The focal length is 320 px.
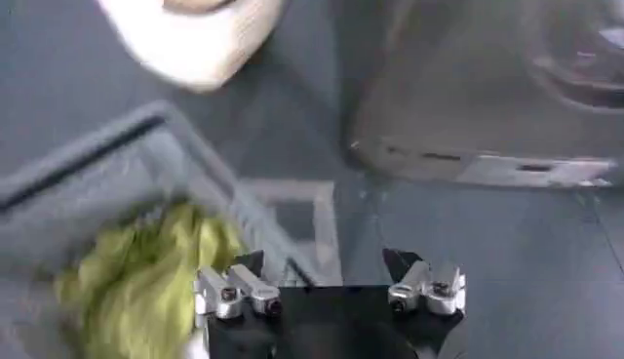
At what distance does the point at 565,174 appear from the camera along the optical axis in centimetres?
68.1

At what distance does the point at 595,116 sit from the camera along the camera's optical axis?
531mm

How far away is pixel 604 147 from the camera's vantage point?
0.596 m

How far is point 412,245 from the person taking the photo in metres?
0.662

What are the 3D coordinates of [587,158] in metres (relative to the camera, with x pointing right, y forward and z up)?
(0.540, 0.628, 0.050)

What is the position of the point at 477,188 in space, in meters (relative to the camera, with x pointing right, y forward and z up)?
(0.382, 0.746, -0.012)

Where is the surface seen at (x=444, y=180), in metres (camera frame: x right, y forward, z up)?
(0.301, 0.738, 0.006)

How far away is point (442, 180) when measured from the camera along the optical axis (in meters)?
0.728

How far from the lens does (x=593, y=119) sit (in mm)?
538

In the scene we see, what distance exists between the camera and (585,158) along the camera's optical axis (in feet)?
2.062

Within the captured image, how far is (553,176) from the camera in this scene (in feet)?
2.275

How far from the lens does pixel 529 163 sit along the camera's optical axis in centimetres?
66.1
